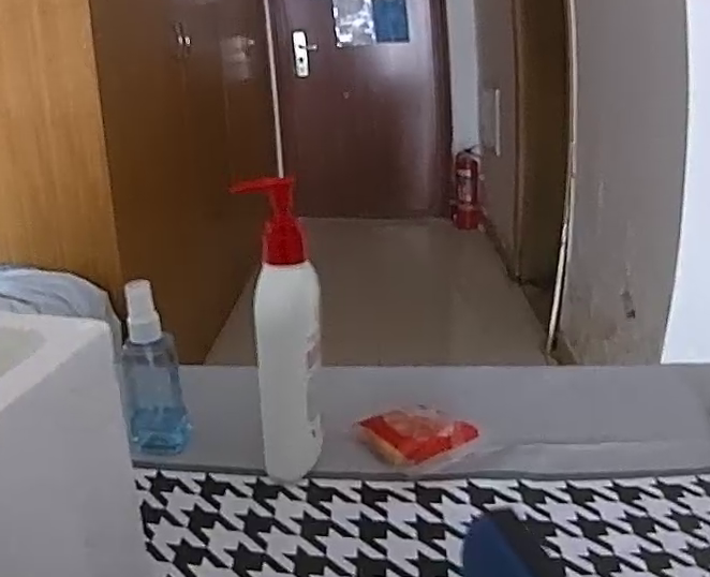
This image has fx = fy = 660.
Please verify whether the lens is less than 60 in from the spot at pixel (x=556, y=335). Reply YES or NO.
NO
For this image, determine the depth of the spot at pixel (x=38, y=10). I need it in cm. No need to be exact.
127 cm from the camera.
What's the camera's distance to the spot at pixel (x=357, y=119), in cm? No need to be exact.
That's 381 cm.
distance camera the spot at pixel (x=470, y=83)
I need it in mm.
The depth is 3721 mm.
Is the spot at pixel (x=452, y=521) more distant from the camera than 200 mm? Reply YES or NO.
YES
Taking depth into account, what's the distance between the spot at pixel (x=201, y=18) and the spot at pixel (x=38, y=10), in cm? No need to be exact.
Just about 102 cm.
